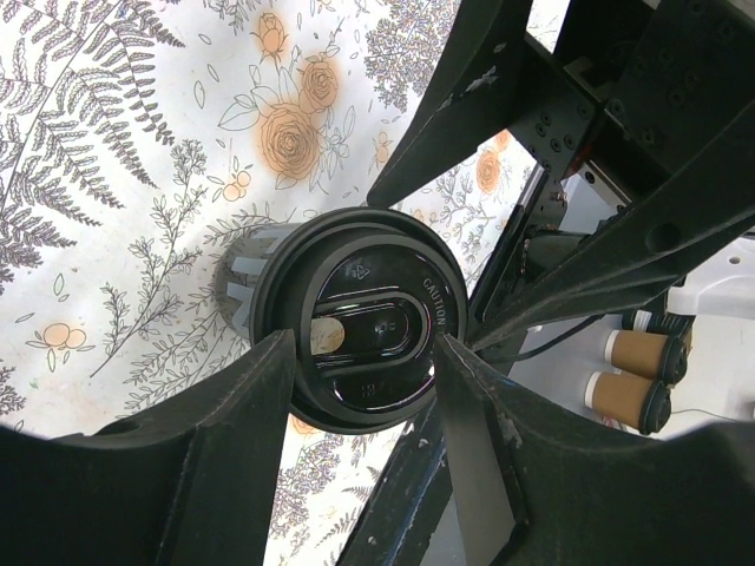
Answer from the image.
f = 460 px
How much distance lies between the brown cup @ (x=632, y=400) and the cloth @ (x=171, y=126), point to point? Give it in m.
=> Roughly 0.727 m in a straight line.
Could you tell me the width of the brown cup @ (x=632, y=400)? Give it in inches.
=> 3.0 in wide.
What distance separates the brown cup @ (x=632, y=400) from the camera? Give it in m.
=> Depth: 0.693 m.
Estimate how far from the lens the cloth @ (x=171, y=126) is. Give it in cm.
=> Somewhere near 21.8 cm.
